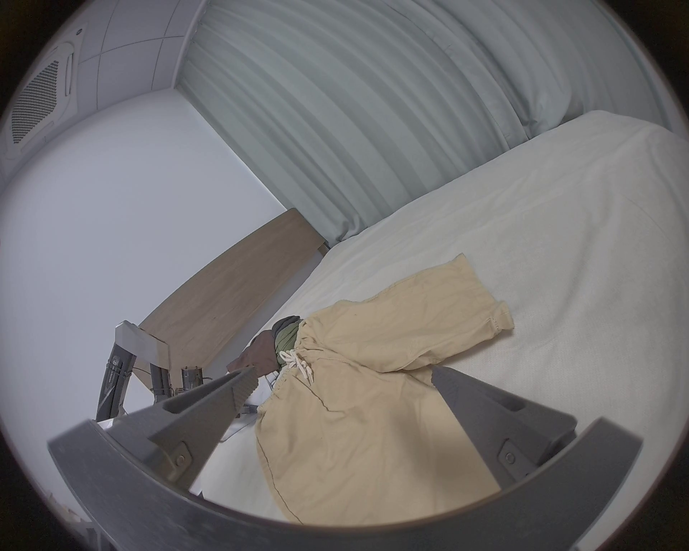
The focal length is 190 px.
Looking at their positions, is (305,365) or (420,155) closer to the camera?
(305,365)

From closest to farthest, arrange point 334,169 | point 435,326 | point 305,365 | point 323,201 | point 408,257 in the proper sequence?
point 435,326
point 305,365
point 408,257
point 334,169
point 323,201

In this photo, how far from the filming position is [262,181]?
1355mm

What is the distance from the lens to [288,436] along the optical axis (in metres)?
0.242

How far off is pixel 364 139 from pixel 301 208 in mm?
694

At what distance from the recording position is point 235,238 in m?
1.142

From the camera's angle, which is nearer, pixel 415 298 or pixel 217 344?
pixel 415 298

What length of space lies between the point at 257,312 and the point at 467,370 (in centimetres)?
109.5

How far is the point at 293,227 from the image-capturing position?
1.380m

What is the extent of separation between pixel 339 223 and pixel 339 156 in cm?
47.3

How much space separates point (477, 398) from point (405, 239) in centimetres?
61.8

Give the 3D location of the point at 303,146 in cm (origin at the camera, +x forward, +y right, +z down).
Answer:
(106.2, -26.4, -85.5)

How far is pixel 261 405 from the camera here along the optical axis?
0.373 m

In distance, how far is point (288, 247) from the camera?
4.300ft

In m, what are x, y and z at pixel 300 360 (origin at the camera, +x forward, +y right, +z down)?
(0.396, -0.097, 0.192)

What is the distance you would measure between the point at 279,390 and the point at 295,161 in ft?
4.460

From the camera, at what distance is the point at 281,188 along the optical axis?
1314 millimetres

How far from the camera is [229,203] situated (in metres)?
1.172

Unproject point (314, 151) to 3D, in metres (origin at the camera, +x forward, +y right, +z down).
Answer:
(1.071, -0.187, -0.814)

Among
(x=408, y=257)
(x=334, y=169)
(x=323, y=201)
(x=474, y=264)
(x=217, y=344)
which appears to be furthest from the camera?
(x=323, y=201)

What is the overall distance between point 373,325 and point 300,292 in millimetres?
762

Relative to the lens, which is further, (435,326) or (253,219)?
(253,219)

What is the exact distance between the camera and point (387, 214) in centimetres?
118.1
